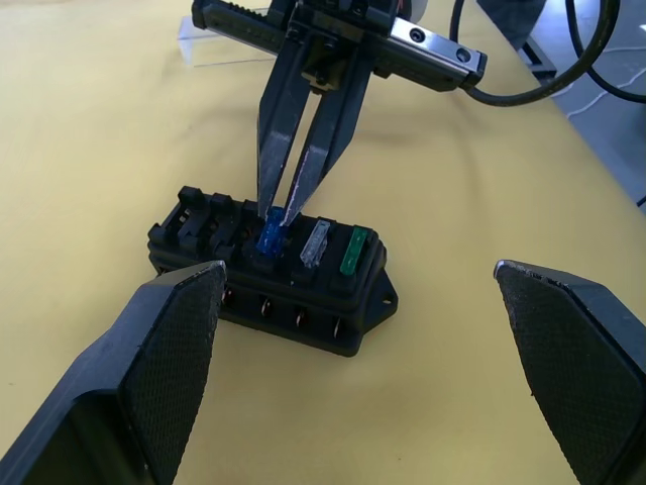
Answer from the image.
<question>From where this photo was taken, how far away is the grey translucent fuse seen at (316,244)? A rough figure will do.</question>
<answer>16 cm</answer>
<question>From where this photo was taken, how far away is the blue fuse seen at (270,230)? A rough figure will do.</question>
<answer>16 cm</answer>
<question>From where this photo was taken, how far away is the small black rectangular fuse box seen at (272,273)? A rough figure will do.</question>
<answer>16 cm</answer>
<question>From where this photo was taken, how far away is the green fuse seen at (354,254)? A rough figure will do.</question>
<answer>16 cm</answer>
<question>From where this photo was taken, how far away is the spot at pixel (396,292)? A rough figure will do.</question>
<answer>17 cm</answer>
